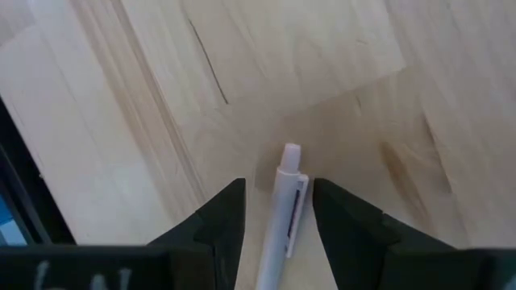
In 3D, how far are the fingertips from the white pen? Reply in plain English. It's 11 mm.
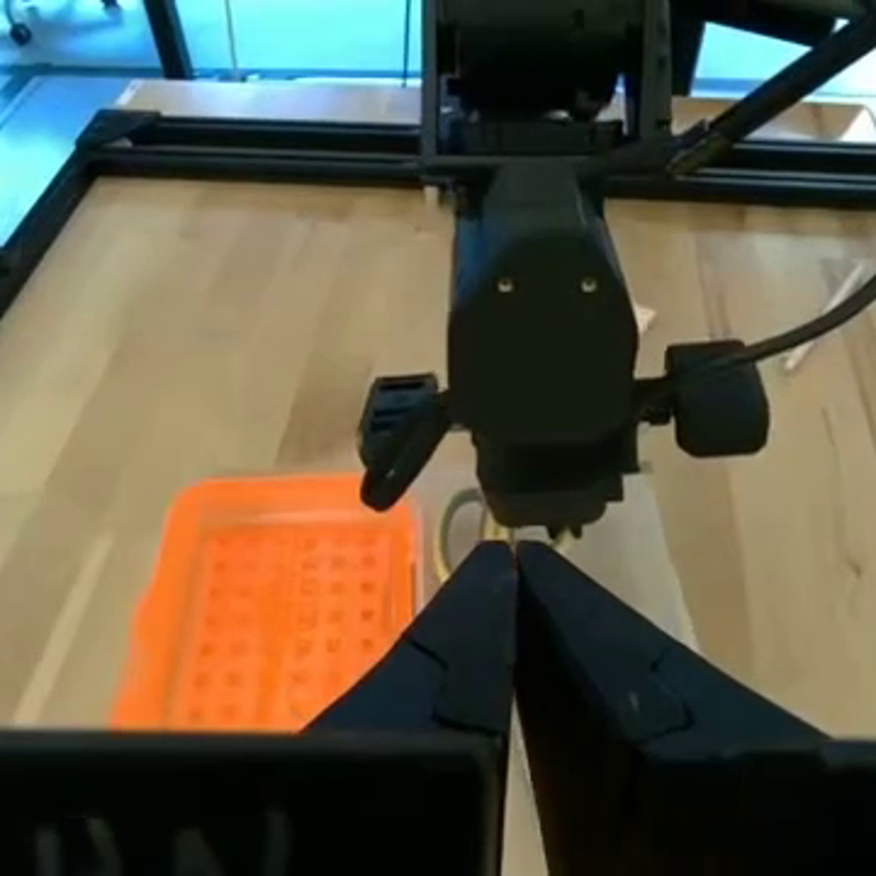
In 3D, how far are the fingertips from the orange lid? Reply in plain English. It's 335 mm.
